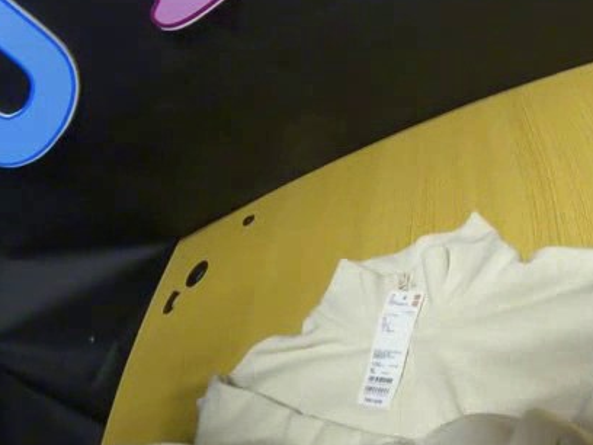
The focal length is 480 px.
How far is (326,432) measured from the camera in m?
0.353

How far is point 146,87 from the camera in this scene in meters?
0.543

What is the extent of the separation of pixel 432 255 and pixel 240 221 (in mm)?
440

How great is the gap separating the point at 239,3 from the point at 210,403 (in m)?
0.479

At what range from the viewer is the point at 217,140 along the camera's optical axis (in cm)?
63.6

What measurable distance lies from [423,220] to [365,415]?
0.779 ft

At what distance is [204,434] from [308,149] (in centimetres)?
43.7

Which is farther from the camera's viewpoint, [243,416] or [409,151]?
[409,151]

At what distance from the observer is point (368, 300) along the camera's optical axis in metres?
0.424

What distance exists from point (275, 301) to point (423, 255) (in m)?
0.209

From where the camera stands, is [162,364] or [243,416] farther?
[162,364]

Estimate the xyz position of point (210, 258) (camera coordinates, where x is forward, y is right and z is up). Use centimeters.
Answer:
(77.2, -14.6, -6.3)

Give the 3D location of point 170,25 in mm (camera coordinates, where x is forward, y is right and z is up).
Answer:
(456, -152, 240)

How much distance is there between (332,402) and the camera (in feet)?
1.231

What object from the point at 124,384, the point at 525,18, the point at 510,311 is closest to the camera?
the point at 510,311

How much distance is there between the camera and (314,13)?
0.472m

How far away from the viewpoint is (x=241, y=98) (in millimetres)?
577

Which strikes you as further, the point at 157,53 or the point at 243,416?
the point at 157,53

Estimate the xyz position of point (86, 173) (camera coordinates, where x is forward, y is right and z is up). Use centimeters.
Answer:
(66.1, -32.7, 9.1)

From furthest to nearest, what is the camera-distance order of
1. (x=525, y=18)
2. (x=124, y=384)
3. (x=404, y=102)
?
(x=124, y=384), (x=404, y=102), (x=525, y=18)

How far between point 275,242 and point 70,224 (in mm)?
391

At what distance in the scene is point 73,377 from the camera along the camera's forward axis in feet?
2.974

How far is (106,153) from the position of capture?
63.0cm
